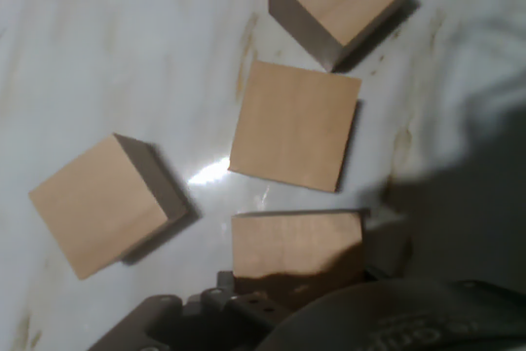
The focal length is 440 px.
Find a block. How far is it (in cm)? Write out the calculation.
Location: (109, 201)
Opposite edges: (77, 158), (135, 246)
Apparent span = sqrt((135 - 77)**2 + (246 - 158)**2) = 105 px
True span ~ 5.9 cm
Depth = focal length * true span / apparent span = 440 * 5.9 / 105 = 24.7 cm
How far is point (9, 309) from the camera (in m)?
0.31
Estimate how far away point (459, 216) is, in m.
0.27
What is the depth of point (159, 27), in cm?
30.3
